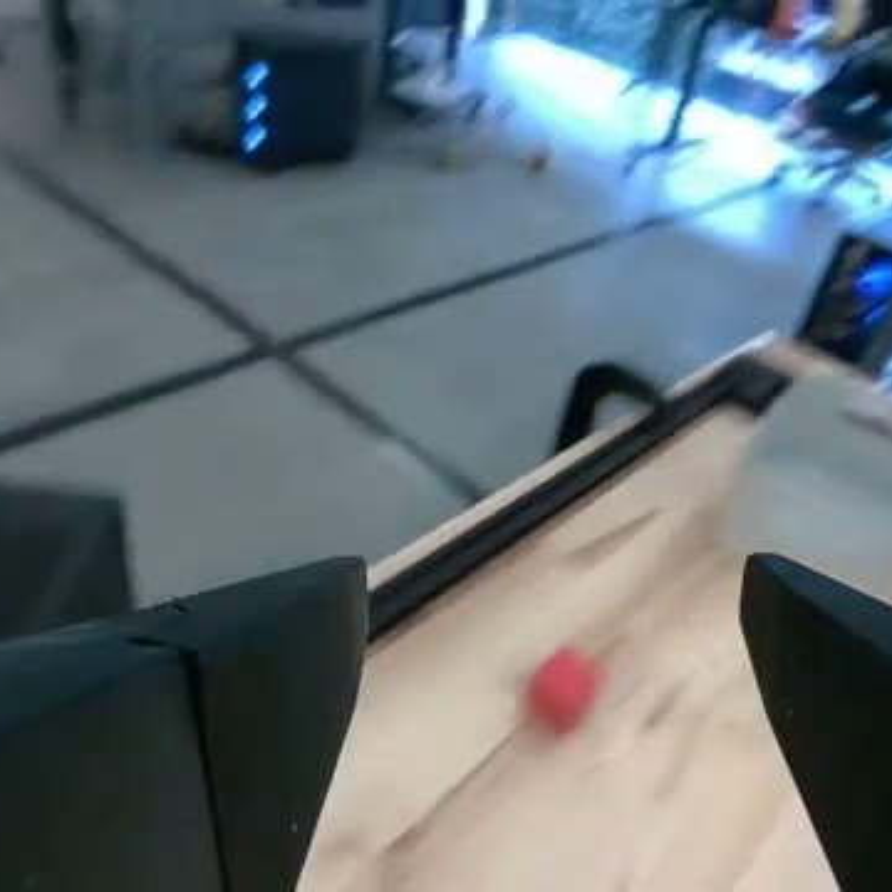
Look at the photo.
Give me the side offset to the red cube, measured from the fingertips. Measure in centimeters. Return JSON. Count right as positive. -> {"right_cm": 3.0}
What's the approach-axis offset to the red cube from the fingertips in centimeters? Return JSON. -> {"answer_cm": 27.6}
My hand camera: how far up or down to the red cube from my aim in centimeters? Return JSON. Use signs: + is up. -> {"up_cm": -21.8}
